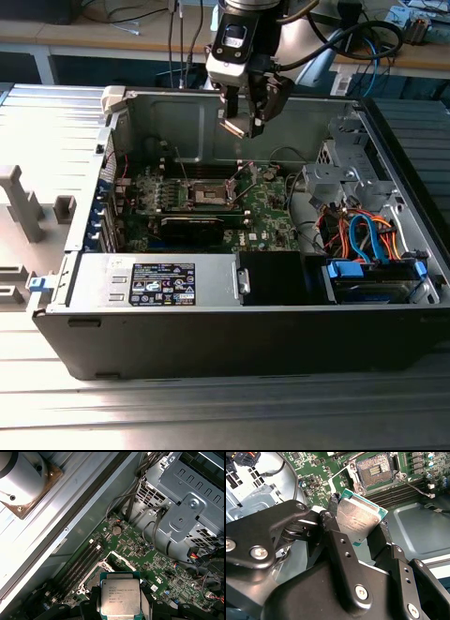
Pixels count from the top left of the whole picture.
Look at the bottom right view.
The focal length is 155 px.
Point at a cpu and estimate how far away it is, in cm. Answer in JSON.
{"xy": [357, 520], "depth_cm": 14.4}
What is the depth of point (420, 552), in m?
0.223
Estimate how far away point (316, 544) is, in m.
0.115
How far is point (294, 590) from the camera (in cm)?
5.9
